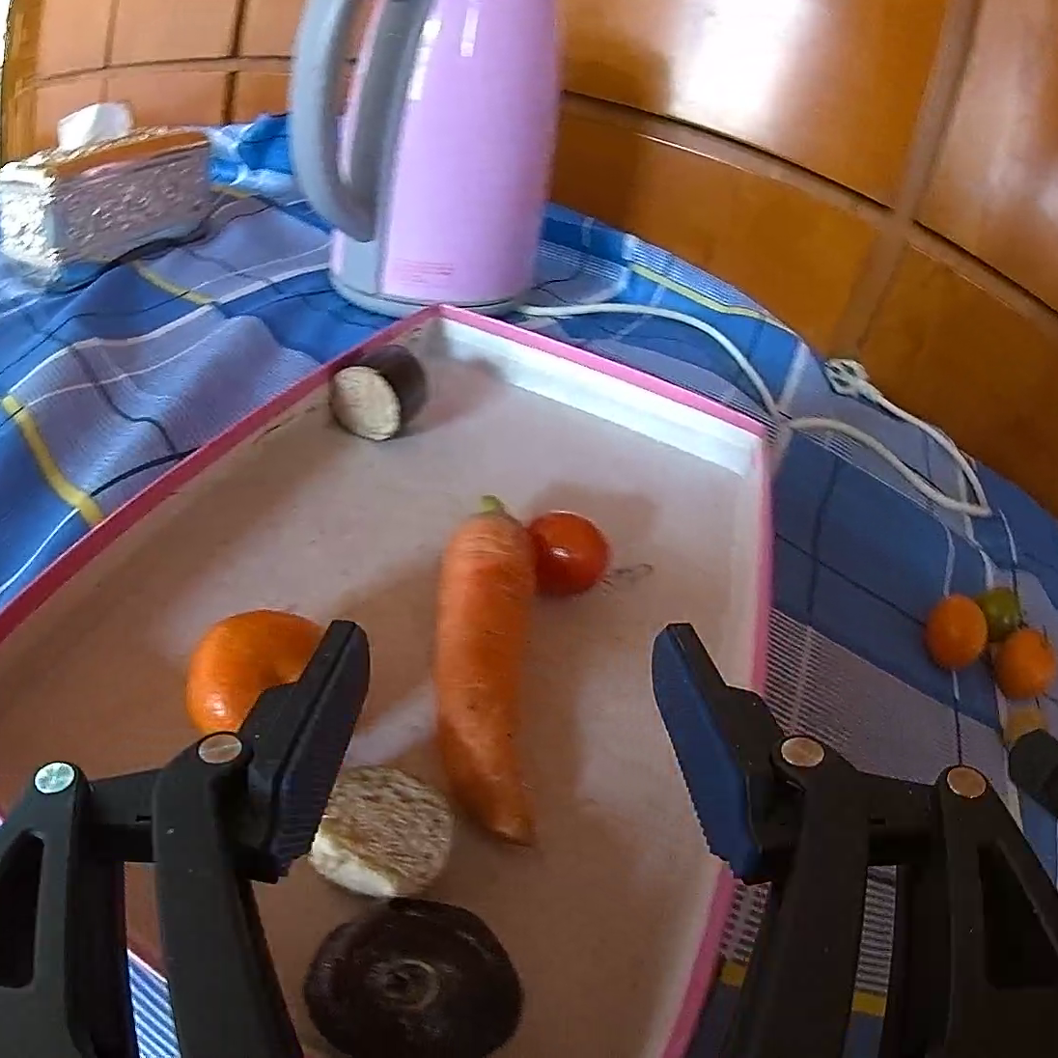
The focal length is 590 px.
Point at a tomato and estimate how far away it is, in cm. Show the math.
Position in the image: (570, 554)
Endpoints: (563, 511), (578, 594)
Apparent size = √((578 − 563)² + (594 − 511)²) = 84 px
Physical size ≈ 2.9 cm
Depth = focal length × physical size / apparent size = 590 × 2.9 / 84 = 20.4 cm
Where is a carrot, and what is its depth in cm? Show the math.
Position in the image: (481, 654)
Endpoints: (431, 671), (524, 672)
Apparent size = √((524 − 431)² + (672 − 671)²) = 93 px
Physical size ≈ 2.5 cm
Depth = focal length × physical size / apparent size = 590 × 2.5 / 93 = 15.9 cm
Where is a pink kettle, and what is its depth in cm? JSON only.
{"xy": [437, 123], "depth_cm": 28.9}
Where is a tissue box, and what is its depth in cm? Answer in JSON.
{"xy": [109, 200], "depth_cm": 33.4}
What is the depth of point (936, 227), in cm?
36.7
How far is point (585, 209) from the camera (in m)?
0.504
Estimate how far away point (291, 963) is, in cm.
9.3
